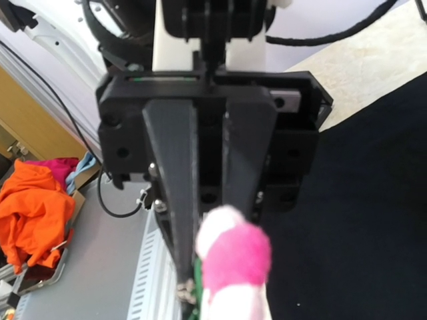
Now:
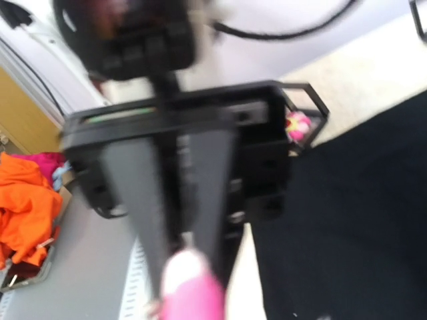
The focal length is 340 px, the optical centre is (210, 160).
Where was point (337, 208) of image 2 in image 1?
[341, 194]
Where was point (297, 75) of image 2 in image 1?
[300, 66]
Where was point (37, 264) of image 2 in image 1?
[51, 266]
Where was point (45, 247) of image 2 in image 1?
[59, 249]
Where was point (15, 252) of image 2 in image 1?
[31, 256]
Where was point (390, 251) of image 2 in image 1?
[395, 235]
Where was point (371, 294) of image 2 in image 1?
[376, 280]
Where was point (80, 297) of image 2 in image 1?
[91, 296]
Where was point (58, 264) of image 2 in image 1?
[71, 265]
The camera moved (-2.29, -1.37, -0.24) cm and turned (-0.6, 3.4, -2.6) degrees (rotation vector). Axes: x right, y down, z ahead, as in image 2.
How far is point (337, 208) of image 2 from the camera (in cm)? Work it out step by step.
Same point in image 1: (341, 194)
Lens distortion: too large to triangulate
Depth ≈ 36.4 cm
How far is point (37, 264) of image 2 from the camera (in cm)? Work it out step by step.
Same point in image 1: (51, 266)
Lens distortion: too large to triangulate
Depth ≈ 60.5 cm
